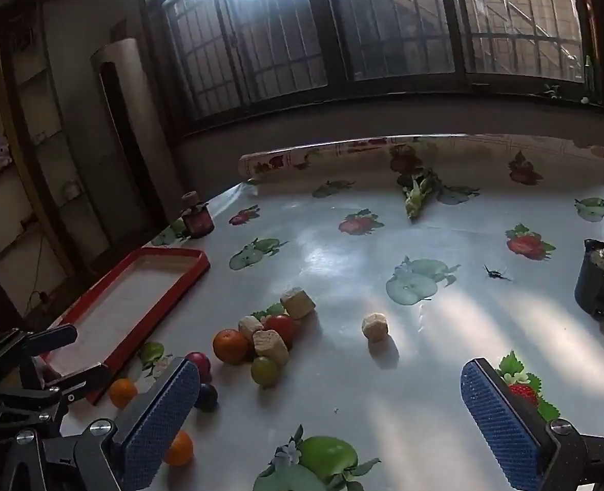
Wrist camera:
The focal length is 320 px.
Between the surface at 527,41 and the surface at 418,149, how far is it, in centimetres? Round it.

109 cm

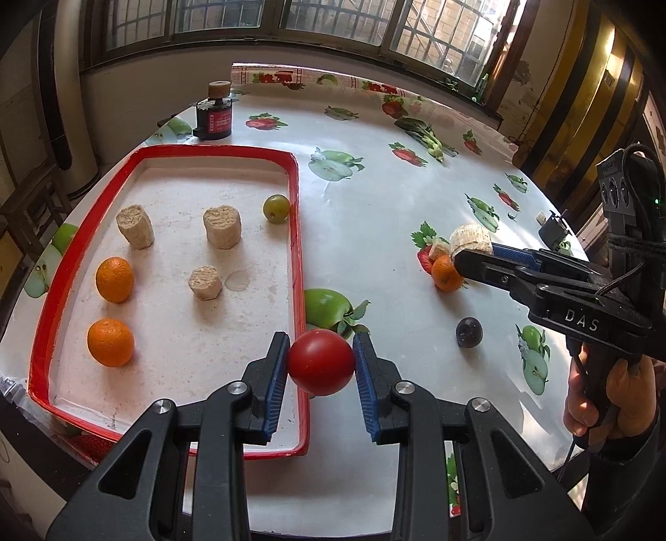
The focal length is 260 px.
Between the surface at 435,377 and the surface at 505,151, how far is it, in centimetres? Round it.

83 cm

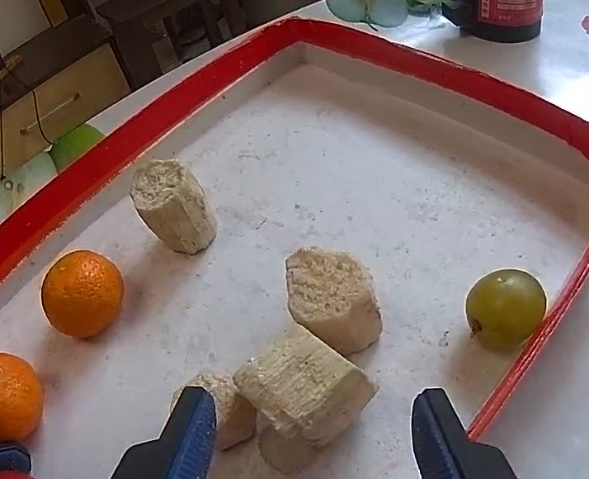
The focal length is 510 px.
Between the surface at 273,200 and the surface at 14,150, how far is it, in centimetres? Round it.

161 cm

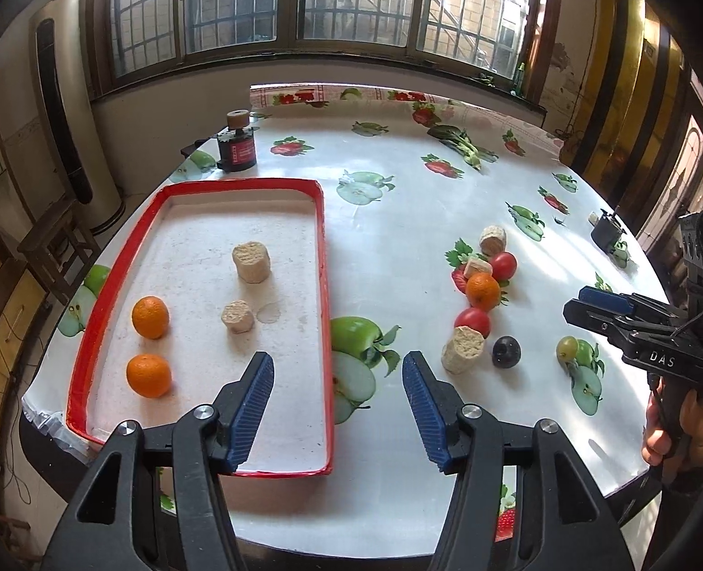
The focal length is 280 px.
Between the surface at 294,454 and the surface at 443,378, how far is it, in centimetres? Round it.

13 cm

